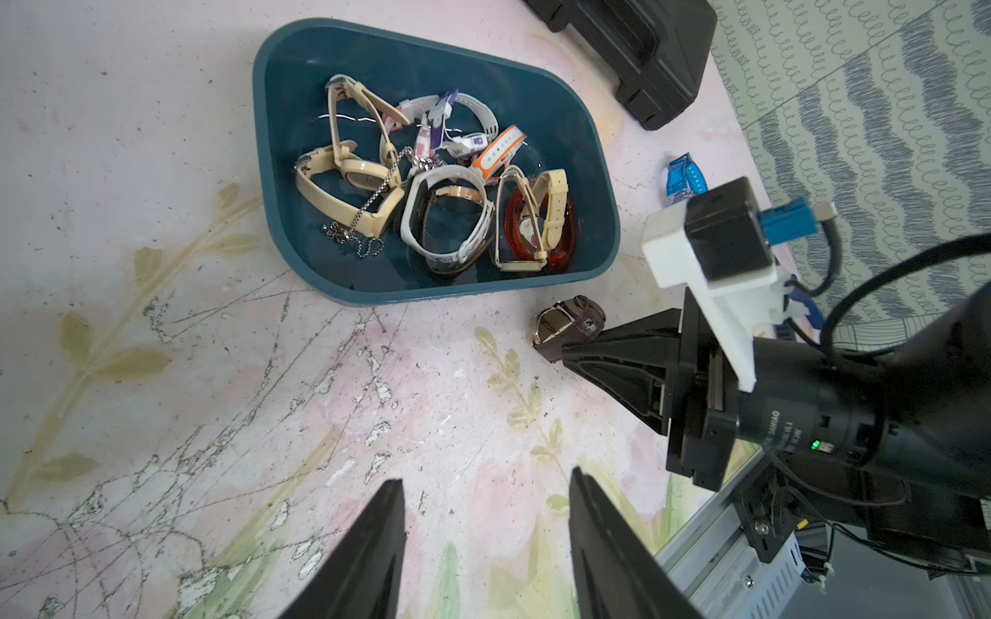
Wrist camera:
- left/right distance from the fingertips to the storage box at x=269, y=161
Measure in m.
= left by 0.109
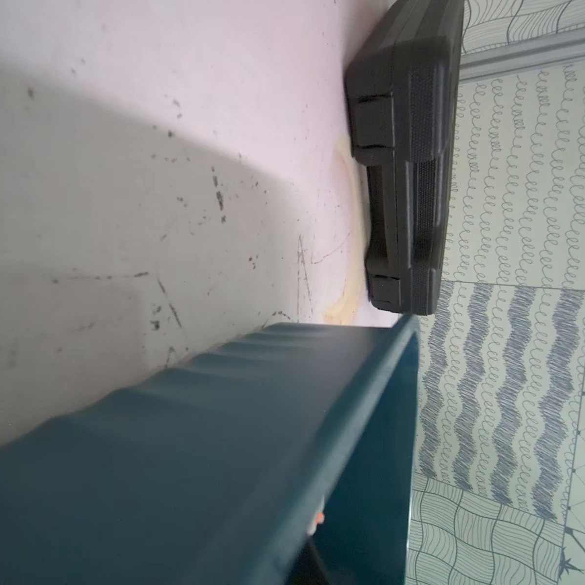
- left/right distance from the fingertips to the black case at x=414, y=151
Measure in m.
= right by 0.117
